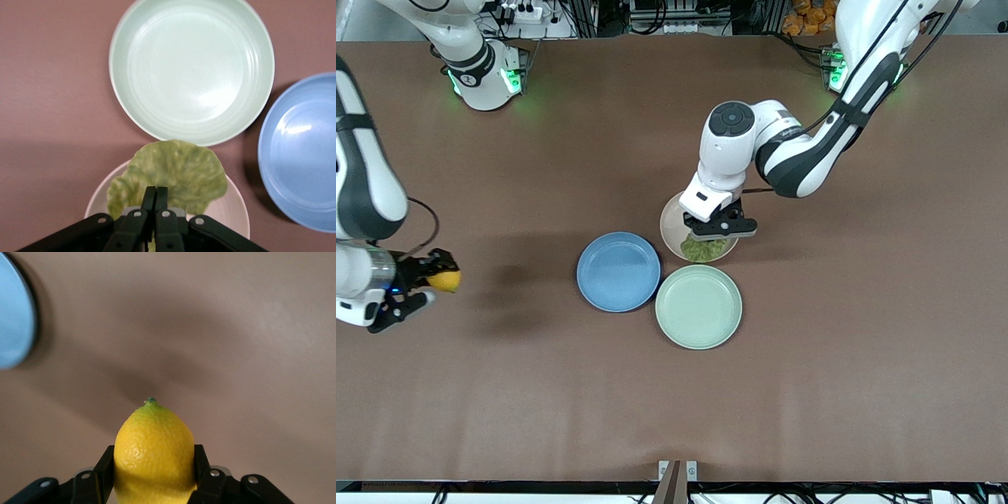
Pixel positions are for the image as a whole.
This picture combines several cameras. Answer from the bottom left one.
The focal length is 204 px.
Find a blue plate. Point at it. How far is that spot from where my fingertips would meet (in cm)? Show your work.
Where the fingertips would meet: pixel (156, 453), depth: about 16.4 cm
Blue plate: pixel (13, 320), depth: about 33.1 cm
Forward = object depth - fingertip depth = 33.1 - 16.4 = 16.7 cm
Right of the fingertips: about -24.5 cm
Down from the fingertips: about -15.5 cm
Distance = sqrt(forward^2 + right^2 + down^2) = sqrt(16.7^2 + (-24.5)^2 + (-15.5)^2) = 33.5 cm
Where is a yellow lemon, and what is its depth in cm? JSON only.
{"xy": [152, 449], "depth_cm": 11.8}
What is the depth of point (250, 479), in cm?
10.5
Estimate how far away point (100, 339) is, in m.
0.309
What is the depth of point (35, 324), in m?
0.325
